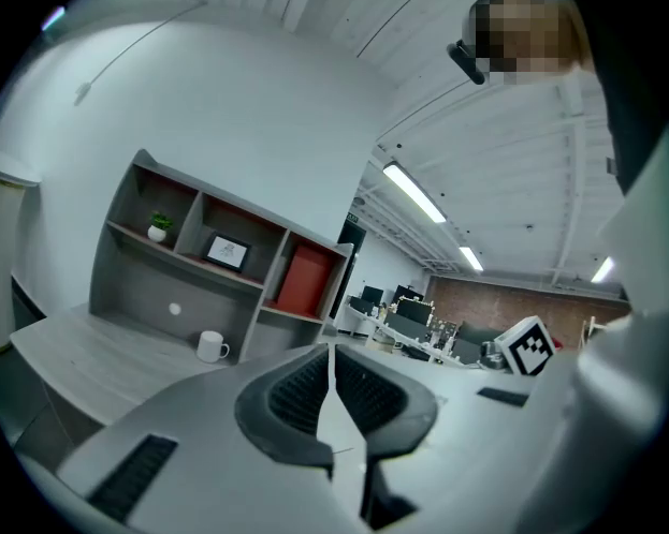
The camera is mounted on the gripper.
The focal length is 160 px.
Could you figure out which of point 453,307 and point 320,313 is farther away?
point 453,307
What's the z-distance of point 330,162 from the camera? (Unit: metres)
0.71 m
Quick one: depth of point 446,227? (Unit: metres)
2.55 m
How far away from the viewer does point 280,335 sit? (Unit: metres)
0.67 m
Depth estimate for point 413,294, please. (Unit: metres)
4.39 m
